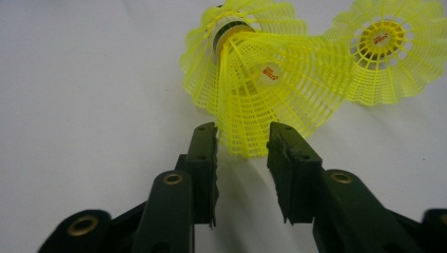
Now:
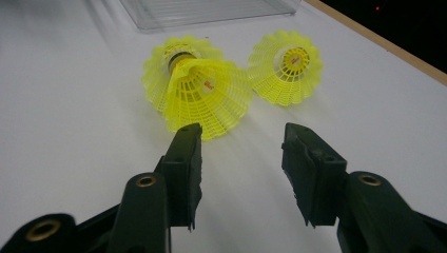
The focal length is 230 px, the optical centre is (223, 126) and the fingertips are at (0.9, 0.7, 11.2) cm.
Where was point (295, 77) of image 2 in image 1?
[380, 63]
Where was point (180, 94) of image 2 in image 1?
[230, 84]
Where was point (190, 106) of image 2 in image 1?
[242, 103]
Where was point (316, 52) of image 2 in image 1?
[441, 28]
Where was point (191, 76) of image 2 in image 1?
[245, 58]
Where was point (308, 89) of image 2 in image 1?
[410, 83]
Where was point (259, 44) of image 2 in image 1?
[344, 14]
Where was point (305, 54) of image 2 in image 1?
[402, 30]
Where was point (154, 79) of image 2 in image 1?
[194, 60]
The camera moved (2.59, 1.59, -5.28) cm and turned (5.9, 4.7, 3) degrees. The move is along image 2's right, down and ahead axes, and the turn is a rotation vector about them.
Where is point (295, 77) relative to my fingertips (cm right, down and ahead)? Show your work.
Same point in image 1: (380, 63)
Lens distortion: small
Without the rotation = (380, 63) rotated by (-5.9, -4.7, -3) degrees = (348, 83)
Shift in x = 348 - 295 = 53 px
Pixels from centre = 348 - 223 = 125 px
Depth = (focal length × move right - pixels from centre × move ahead) / shift = (230 × 2.59 - 125 × (-5.28)) / 53 = (595.7 - (-660)) / 53 = 1255.7 / 53 = 23.7 cm
Right of the camera = (x - centre x) × depth / focal length = (295 - 223) × 23.7 / 230 = 7.4 cm
Down from the camera = (y - centre y) × depth / focal length = (77 - 126) × 23.7 / 230 = -5.0 cm
Offset = (right, down, depth) - fingertips = (7.4, -5.0, 23.7) - (0.9, 0.7, 11.2) = (6.5, -5.7, 12.5) cm
Between the fingers? no
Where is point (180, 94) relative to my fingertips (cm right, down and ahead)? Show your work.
Same point in image 1: (230, 84)
Lens distortion: small
Without the rotation = (230, 84) rotated by (-5.9, -4.7, -3) degrees = (210, 108)
Shift in x = 210 - 180 = 30 px
Pixels from centre = 210 - 223 = -13 px
Depth = (focal length × move right - pixels from centre × move ahead) / shift = (230 × 2.59 - (-13) × (-5.28)) / 30 = (595.7 - 68.64) / 30 = 527.06 / 30 = 17.6 cm
Right of the camera = (x - centre x) × depth / focal length = (180 - 223) × 17.6 / 230 = -3.3 cm
Down from the camera = (y - centre y) × depth / focal length = (94 - 126) × 17.6 / 230 = -2.4 cm
Offset = (right, down, depth) - fingertips = (-3.3, -2.4, 17.6) - (0.9, 0.7, 11.2) = (-4.2, -3.1, 6.4) cm
Between the fingers? no
